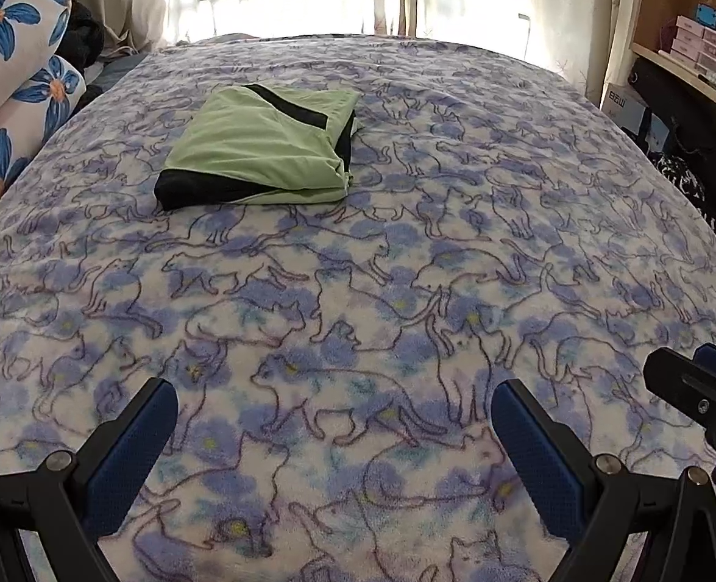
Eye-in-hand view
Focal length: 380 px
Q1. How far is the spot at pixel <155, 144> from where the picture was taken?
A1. 56.5 cm

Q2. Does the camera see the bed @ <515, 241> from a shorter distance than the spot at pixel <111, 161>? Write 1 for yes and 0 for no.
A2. 1

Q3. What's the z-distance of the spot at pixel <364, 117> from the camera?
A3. 63.6 cm

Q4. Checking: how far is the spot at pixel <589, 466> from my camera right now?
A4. 6.8 cm

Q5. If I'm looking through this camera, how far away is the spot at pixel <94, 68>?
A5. 89.4 cm

